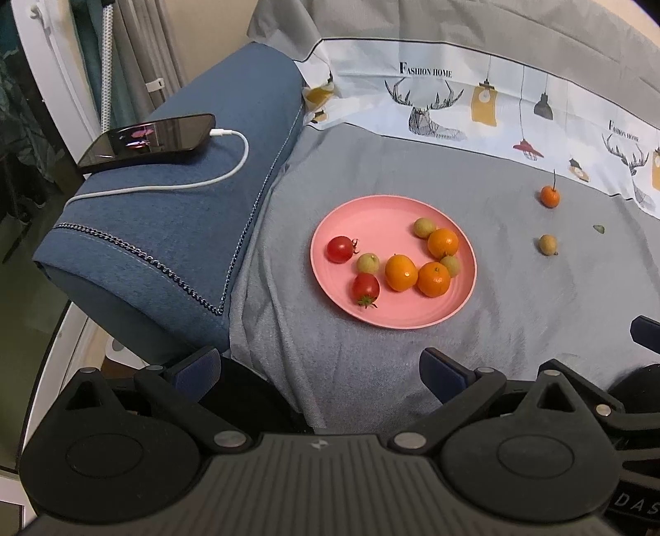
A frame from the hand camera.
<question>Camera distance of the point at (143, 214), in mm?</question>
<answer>227 millimetres</answer>
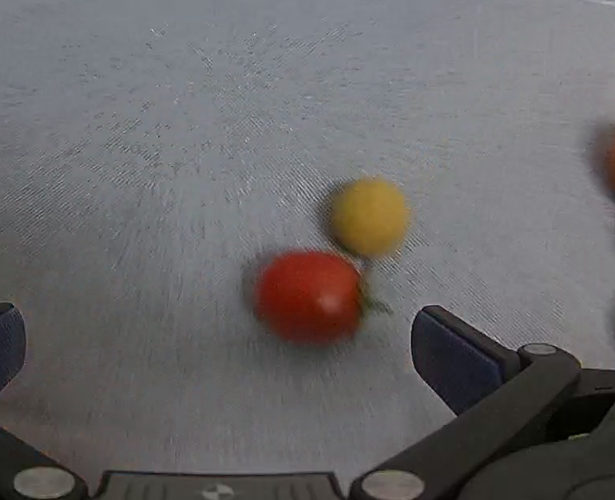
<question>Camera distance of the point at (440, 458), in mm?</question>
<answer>72 millimetres</answer>
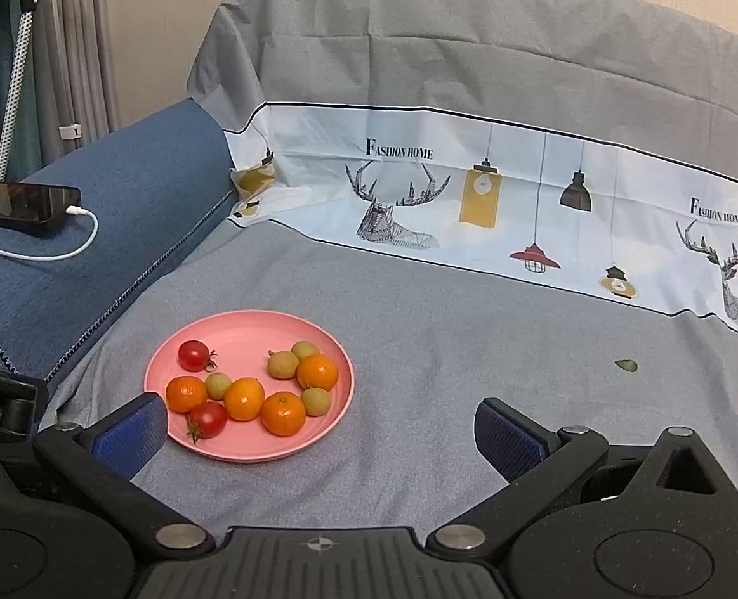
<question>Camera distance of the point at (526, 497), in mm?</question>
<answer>69 millimetres</answer>
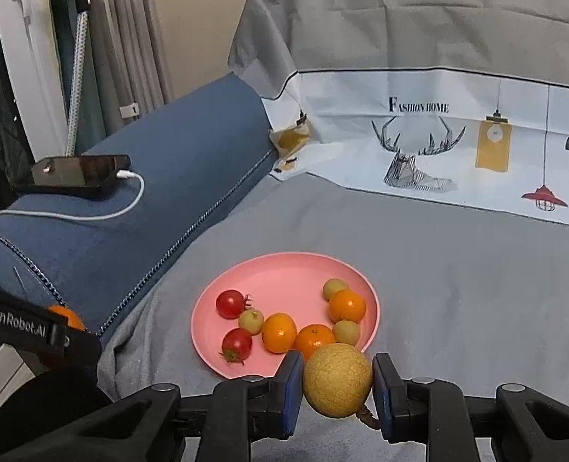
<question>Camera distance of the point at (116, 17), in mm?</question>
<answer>902 millimetres</answer>
